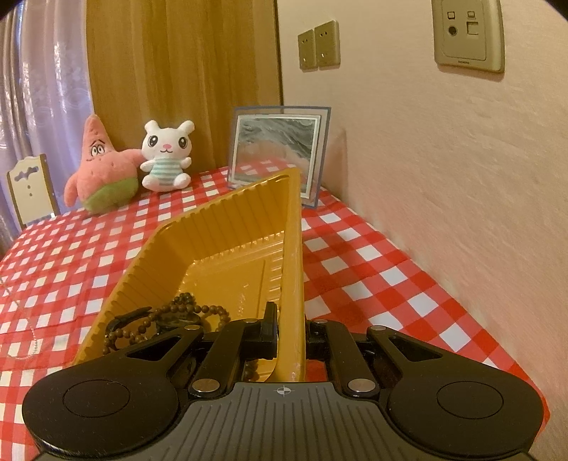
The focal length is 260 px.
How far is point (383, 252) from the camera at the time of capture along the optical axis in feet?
1.095

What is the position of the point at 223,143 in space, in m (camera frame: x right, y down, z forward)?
(-0.158, -0.269, 0.648)

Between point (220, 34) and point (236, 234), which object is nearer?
point (236, 234)

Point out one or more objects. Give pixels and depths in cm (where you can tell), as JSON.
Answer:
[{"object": "yellow plastic tray", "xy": [213, 231], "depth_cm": 29.7}, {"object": "pearl necklace", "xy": [35, 341]}, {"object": "wall", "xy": [444, 177], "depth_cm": 24.0}]

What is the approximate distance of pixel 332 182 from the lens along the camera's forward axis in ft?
1.631

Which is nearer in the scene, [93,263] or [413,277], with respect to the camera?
[413,277]

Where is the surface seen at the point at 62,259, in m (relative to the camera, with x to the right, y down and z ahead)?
(-0.426, 0.028, 0.380)

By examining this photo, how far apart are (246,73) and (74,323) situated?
2.130 feet

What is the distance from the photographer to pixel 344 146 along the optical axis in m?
0.426

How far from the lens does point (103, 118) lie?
1.618ft

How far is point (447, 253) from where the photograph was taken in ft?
0.846

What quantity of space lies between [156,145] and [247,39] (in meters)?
0.352

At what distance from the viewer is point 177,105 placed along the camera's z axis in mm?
555

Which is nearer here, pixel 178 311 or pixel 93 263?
pixel 178 311

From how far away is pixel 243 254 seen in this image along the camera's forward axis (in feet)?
0.945

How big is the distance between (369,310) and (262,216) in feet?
0.495

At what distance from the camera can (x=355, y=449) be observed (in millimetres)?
36

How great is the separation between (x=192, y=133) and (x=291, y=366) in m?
0.658
